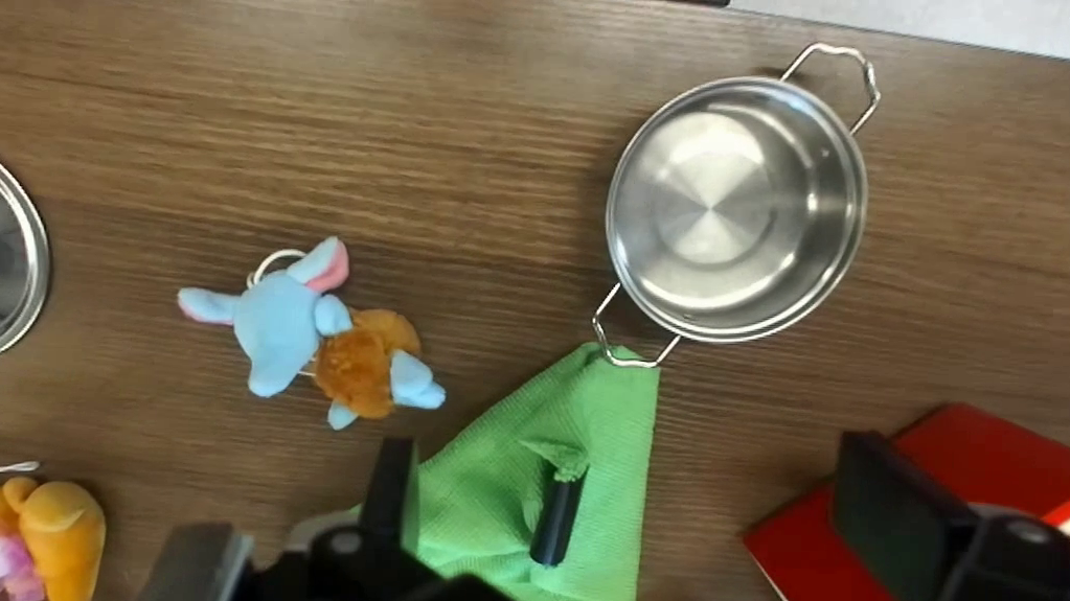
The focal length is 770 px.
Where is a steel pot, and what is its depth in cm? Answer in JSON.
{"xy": [720, 213], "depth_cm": 32.0}
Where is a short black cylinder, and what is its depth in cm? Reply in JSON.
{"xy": [559, 523], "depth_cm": 31.6}
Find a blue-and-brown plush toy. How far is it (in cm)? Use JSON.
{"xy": [281, 325], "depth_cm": 29.8}
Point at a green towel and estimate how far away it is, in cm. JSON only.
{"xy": [610, 523], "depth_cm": 32.9}
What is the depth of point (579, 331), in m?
0.333
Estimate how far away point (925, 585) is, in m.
0.130
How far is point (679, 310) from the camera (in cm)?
32.4
